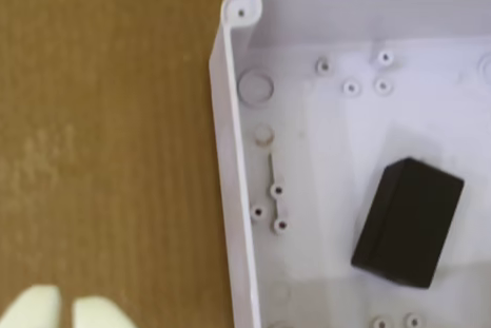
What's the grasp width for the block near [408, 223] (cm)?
2.5 cm
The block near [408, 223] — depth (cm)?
27.7 cm
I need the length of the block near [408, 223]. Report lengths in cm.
3.7 cm
